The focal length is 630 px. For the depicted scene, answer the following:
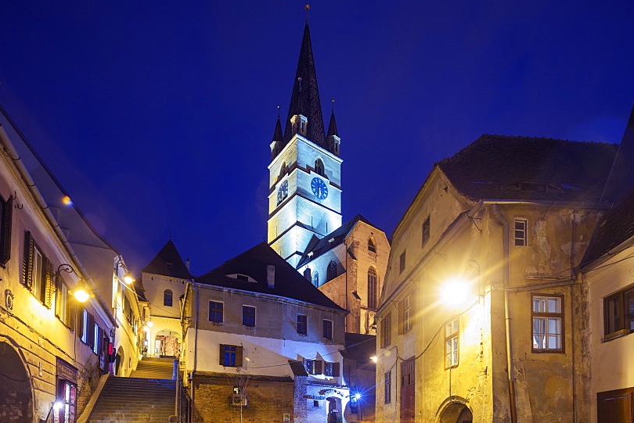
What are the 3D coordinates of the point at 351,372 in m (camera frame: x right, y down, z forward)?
(2.26, 10.44, 40.91)

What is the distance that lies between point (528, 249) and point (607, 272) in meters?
1.84

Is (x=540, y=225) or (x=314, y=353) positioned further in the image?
(x=314, y=353)

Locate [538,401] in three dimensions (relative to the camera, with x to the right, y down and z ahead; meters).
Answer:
(4.94, 4.25, 14.14)

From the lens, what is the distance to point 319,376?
3869 cm

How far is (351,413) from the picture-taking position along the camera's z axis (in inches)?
1569

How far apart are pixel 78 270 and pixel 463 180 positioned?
12784 mm

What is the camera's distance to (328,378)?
3928cm

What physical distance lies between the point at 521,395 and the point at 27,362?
1116 centimetres

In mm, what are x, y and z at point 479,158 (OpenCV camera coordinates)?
(4832, -1582, 18829)

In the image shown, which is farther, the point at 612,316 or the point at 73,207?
the point at 73,207

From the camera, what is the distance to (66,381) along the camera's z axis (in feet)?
64.1

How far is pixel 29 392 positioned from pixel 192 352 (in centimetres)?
2018

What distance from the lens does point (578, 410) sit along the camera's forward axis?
14133 millimetres

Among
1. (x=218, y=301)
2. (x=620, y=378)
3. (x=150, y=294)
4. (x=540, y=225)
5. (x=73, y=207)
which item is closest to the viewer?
(x=620, y=378)

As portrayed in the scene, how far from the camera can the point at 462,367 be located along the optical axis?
1590cm

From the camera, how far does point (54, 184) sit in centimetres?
2823

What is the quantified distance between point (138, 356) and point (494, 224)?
40.9m

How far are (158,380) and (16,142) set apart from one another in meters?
12.8

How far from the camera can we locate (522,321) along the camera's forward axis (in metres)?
14.7

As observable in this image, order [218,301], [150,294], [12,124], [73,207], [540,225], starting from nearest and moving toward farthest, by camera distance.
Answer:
[540,225] → [12,124] → [73,207] → [218,301] → [150,294]

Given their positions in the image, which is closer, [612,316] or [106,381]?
[612,316]

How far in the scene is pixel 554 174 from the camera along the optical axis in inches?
690
